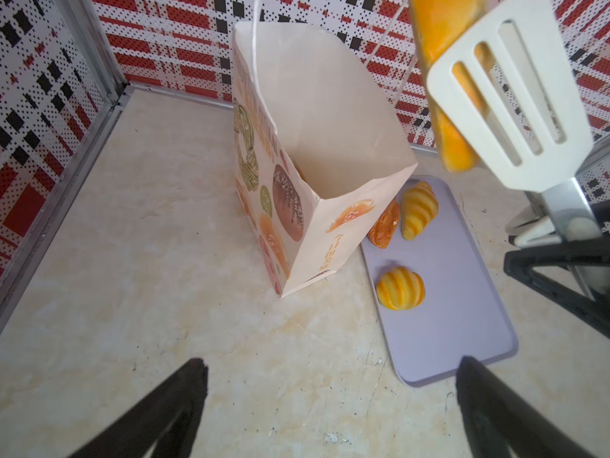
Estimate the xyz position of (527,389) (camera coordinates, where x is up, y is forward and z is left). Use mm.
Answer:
(-266, 420, -395)

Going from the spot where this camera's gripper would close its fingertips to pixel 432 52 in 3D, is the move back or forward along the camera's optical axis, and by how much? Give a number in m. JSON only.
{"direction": "forward", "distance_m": 0.031}

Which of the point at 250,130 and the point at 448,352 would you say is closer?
the point at 250,130

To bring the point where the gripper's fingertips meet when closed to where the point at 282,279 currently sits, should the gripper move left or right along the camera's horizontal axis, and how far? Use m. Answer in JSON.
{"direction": "left", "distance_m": 0.039}

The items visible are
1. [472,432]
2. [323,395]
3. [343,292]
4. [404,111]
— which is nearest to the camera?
[472,432]

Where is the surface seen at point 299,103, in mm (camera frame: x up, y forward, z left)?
(172, 378, 7)

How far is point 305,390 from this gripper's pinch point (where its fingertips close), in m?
0.32

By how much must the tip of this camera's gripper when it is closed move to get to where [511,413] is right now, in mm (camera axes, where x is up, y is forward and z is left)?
(5, -32, -44)

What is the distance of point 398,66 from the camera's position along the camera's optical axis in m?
0.53

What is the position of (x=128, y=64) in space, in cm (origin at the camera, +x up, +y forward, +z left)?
(31.1, 55.7, 35.3)

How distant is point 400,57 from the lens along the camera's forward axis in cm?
51.2

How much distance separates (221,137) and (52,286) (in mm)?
339

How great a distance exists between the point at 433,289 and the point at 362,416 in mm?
242

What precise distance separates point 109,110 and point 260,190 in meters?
0.44

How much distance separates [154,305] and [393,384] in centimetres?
37.2

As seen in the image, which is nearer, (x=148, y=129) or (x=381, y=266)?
(x=381, y=266)

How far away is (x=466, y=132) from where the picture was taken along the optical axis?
0.422 ft

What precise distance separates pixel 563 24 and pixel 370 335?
641 millimetres

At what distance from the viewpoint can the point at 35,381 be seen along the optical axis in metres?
0.34

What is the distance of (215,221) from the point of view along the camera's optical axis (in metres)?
0.46

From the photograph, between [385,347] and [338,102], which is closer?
[338,102]

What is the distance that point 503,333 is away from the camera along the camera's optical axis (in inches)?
17.93

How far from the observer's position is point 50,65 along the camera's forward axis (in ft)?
1.48

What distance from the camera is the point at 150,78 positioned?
0.58m

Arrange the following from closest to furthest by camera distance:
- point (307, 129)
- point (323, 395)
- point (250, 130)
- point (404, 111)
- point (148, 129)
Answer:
point (250, 130) → point (323, 395) → point (307, 129) → point (148, 129) → point (404, 111)

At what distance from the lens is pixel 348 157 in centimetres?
34.8

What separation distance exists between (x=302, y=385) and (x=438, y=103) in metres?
0.37
